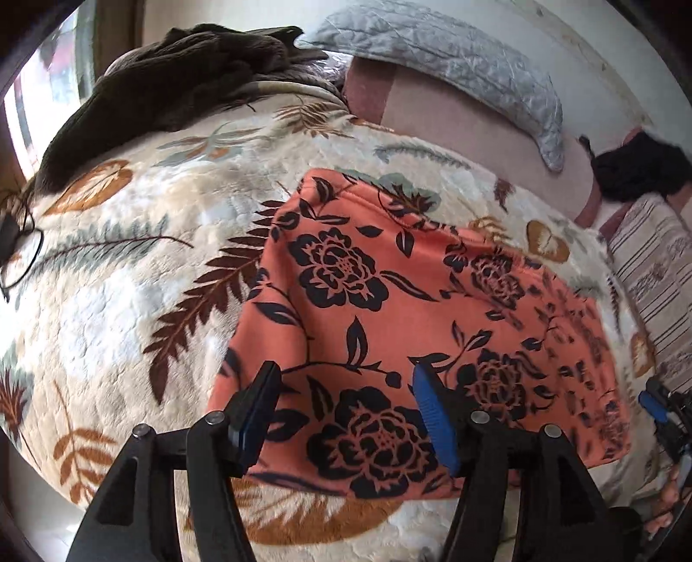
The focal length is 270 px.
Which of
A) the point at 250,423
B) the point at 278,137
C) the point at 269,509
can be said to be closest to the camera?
the point at 250,423

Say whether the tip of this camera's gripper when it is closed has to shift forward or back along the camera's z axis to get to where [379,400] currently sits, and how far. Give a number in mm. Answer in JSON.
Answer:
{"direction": "forward", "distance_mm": 22}

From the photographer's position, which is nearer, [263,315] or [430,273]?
[263,315]

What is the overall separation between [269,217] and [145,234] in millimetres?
125

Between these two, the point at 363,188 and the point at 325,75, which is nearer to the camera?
the point at 363,188

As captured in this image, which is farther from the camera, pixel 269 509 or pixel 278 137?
pixel 278 137

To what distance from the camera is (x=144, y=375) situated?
13.4 cm

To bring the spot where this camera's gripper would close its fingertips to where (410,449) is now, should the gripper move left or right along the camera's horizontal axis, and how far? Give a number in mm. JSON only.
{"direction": "right", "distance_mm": 40}

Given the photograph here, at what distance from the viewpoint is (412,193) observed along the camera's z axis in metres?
0.33

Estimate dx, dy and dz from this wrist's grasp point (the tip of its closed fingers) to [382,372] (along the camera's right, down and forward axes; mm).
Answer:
(24, 13, 33)

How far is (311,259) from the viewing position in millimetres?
193

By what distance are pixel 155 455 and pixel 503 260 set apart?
0.33 metres

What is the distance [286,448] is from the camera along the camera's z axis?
12.3 cm

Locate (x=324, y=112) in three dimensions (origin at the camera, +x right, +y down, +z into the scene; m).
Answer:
(-0.039, -0.347, 0.409)

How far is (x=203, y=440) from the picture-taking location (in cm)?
6.1

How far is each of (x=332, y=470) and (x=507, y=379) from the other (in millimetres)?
148

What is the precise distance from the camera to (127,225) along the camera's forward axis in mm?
191

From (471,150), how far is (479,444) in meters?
0.62

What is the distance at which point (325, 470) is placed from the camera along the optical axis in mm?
124

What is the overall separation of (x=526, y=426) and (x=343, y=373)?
154mm

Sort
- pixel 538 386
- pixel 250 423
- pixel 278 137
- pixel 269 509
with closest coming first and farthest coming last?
pixel 250 423, pixel 269 509, pixel 538 386, pixel 278 137

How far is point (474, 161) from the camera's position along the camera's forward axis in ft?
1.65

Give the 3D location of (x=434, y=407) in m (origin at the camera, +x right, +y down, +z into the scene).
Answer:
(0.033, 0.040, 0.087)

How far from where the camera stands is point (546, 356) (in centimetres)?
19.4

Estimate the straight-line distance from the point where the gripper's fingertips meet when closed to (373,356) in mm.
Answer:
42

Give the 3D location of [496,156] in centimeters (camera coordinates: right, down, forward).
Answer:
(35.2, -32.8, 47.8)

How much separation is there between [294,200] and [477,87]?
0.46 metres
